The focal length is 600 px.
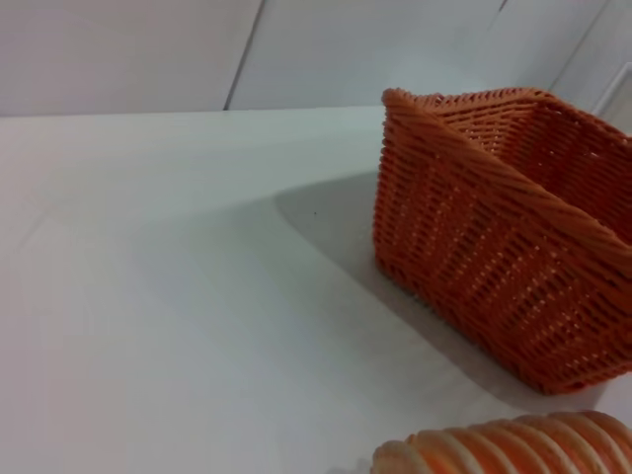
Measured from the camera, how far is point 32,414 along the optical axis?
0.196m

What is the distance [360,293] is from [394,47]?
32.3 cm

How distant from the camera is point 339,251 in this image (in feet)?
1.182

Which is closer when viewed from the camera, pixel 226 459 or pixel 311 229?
pixel 226 459

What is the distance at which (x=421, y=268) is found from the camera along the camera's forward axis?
33.2 cm

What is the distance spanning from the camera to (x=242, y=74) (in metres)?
0.448

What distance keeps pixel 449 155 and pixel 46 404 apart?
0.657 feet

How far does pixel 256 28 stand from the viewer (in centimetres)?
42.4

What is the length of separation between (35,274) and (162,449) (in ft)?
0.311

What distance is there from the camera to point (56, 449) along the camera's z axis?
0.189m

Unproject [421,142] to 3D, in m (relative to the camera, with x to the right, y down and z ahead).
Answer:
(0.055, -0.048, 0.299)

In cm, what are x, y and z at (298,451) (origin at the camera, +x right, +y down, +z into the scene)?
(-0.4, 7.9, 22.6)

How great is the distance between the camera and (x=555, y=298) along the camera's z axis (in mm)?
279

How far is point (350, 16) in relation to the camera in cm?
49.0

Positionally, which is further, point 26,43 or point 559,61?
point 559,61

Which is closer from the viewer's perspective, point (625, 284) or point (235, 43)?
point (625, 284)

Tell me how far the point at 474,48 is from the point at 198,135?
409mm
